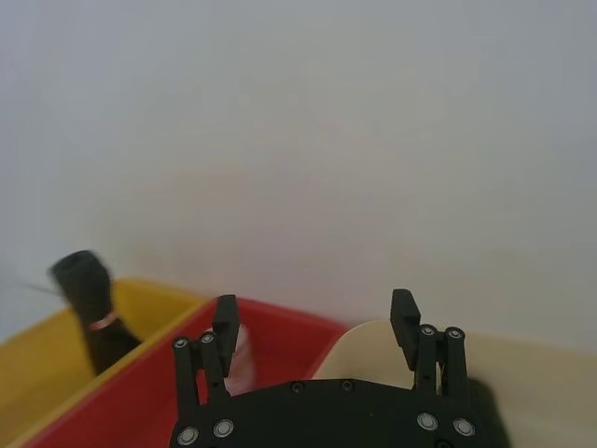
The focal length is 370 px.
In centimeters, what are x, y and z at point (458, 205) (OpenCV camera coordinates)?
(12.8, -1.5, 29.5)

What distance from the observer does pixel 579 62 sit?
0.718 feet

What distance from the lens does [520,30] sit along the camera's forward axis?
0.226 meters

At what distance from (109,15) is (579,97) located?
1.418 ft

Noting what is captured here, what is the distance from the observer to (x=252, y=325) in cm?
43.4

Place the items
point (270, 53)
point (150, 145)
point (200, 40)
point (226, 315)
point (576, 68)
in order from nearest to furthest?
1. point (226, 315)
2. point (576, 68)
3. point (270, 53)
4. point (200, 40)
5. point (150, 145)

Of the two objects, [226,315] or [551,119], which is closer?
[226,315]

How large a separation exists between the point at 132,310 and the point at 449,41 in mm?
497

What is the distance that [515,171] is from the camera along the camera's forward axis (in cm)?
26.3

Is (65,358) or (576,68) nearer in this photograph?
(576,68)

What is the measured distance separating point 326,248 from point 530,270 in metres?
0.179

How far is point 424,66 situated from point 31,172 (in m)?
0.598

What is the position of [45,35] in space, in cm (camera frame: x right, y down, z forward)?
(-31.1, -22.9, 44.3)

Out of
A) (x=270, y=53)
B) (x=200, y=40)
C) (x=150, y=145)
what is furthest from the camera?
(x=150, y=145)

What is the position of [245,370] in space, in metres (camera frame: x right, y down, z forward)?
(-0.053, 0.142, 0.355)

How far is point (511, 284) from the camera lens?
0.985 ft

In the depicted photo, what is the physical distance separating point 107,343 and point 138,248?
15.4 cm

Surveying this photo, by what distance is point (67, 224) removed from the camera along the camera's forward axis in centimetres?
57.8

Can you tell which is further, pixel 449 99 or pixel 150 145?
pixel 150 145

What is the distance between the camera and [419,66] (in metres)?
0.265

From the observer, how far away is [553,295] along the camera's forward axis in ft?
0.939

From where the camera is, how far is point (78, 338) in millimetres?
478

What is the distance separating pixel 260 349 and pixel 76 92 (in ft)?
1.290
